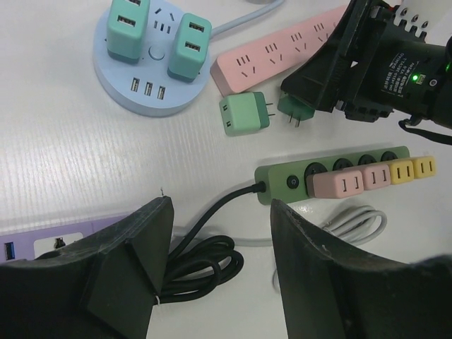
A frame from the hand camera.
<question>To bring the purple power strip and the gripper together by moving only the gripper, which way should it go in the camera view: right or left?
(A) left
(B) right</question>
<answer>(A) left</answer>
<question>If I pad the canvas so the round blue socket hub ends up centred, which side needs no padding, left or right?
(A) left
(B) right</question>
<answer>(B) right</answer>
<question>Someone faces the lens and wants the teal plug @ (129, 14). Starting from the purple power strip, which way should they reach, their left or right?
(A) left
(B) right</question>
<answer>(A) left</answer>
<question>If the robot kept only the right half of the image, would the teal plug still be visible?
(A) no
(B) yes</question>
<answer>(A) no</answer>
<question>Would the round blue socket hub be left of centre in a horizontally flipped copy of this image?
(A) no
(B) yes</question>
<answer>(A) no</answer>
